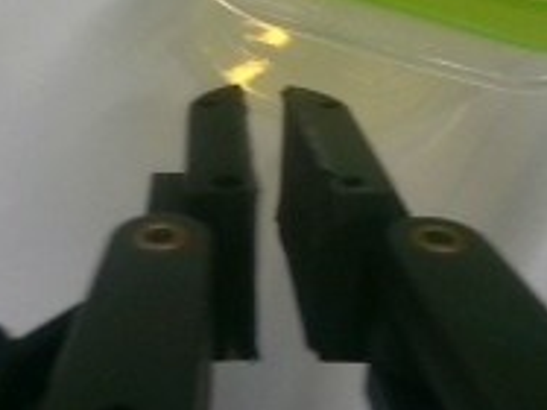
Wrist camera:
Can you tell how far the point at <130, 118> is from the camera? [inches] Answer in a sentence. The distance between the lens and the point at <130, 118> is 5.3 inches.
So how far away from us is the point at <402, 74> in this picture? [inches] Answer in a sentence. The camera sees the point at <402, 74> at a depth of 6.1 inches.
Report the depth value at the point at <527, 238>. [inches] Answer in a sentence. The z-distance from the camera to the point at <527, 238> is 5.7 inches.
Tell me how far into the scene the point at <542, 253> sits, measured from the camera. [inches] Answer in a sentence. Measured from the camera, the point at <542, 253> is 5.7 inches away.
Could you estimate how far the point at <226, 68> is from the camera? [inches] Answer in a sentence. As far as I can tell, the point at <226, 68> is 5.5 inches from the camera.
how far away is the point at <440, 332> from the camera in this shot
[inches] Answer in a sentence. The point at <440, 332> sits 2.5 inches from the camera.
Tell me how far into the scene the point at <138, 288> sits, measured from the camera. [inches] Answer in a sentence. Measured from the camera, the point at <138, 288> is 2.6 inches away.
